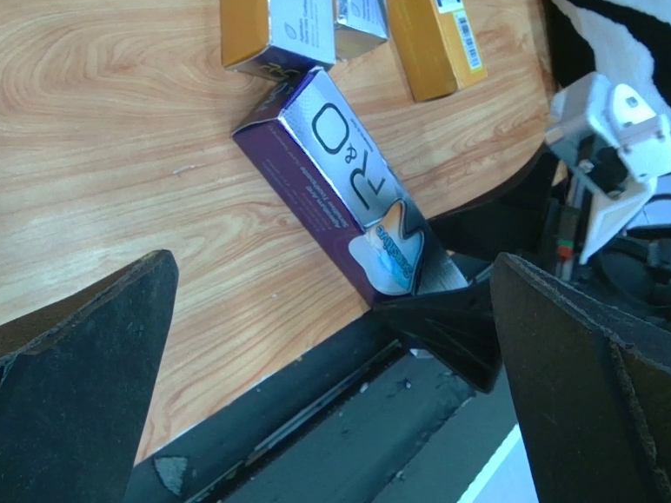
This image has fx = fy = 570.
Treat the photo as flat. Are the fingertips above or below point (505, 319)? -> In the photo, the fingertips are above point (505, 319).
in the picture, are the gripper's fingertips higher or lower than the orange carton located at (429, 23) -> In the picture, the gripper's fingertips appear lower than the orange carton located at (429, 23).
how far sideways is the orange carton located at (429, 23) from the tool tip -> Should be 6.4 centimetres to the right.
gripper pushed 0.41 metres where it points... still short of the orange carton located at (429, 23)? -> No.
